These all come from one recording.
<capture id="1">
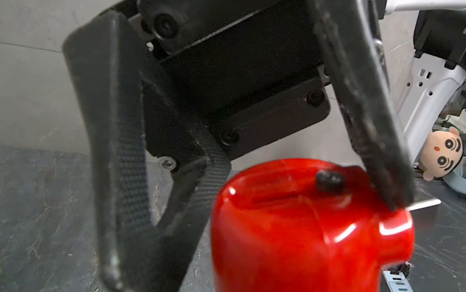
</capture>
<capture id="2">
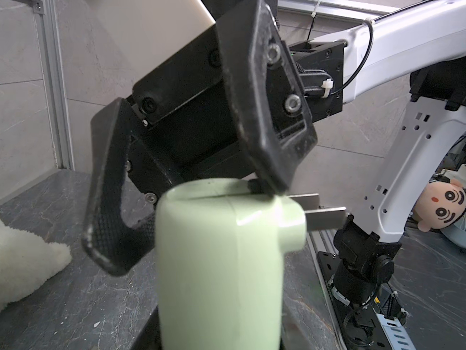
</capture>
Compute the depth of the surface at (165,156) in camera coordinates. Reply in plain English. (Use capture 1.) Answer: Estimated at 127 millimeters.
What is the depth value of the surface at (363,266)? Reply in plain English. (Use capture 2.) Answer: Roughly 395 millimeters from the viewpoint.
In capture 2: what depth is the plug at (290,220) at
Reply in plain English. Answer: Approximately 67 millimeters.
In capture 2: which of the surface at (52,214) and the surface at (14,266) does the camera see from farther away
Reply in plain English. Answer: The surface at (52,214), by depth.
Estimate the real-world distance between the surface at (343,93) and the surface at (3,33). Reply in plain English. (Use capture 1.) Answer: About 821 millimeters apart.
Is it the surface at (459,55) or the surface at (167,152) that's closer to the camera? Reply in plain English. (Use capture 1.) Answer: the surface at (167,152)
